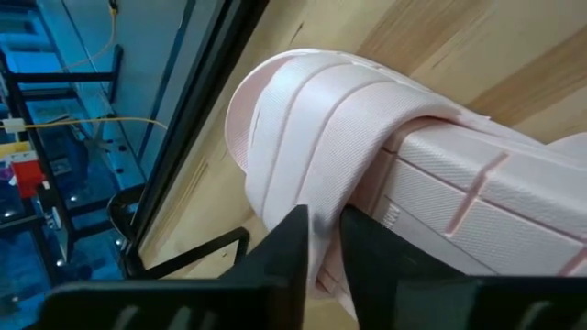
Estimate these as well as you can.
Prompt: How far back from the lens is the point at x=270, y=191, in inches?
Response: About 5.4 in.

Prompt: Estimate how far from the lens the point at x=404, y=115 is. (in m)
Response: About 0.094 m from the camera.

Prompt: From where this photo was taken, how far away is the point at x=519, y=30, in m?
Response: The camera is 0.110 m from the point at x=519, y=30.

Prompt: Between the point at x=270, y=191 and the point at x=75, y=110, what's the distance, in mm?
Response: Roughly 4438 mm.

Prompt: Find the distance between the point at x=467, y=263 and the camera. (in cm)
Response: About 8.4 cm from the camera.

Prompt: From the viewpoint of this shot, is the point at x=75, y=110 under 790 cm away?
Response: yes

